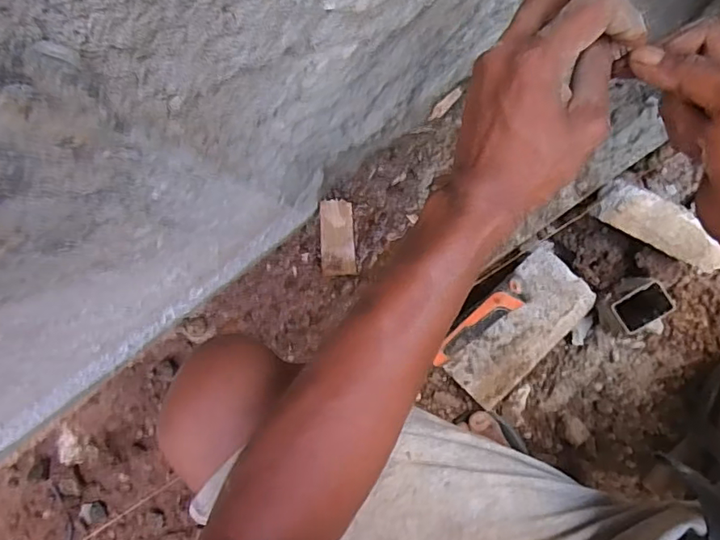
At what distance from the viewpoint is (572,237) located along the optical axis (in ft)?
2.279

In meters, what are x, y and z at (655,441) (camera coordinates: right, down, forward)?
(0.362, 0.210, 0.650)

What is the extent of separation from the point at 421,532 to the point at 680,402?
43.2 centimetres

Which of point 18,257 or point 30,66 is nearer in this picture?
point 30,66

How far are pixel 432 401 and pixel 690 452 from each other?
30.5cm

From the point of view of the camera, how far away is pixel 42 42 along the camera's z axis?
0.645 ft

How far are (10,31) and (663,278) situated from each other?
656mm

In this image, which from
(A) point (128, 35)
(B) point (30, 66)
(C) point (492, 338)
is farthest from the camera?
(C) point (492, 338)

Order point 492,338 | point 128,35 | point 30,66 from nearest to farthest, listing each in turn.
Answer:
point 30,66, point 128,35, point 492,338

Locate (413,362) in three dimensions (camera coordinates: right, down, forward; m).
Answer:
(0.031, 0.055, 0.316)

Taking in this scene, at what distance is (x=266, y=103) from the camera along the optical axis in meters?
0.376

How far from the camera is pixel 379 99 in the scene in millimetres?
498

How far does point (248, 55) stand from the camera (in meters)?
0.291

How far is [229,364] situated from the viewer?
38.5 cm

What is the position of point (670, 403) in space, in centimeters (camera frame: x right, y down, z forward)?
(37.5, 16.2, 64.3)

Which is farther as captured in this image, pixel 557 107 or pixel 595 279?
pixel 595 279

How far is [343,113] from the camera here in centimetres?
47.9

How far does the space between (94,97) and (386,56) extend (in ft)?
0.834

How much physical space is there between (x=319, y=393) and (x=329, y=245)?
36.9cm

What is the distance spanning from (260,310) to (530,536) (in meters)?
0.418

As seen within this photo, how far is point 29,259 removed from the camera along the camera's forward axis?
0.308 meters

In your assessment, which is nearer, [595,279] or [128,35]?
[128,35]

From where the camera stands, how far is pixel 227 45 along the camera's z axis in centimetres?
27.5
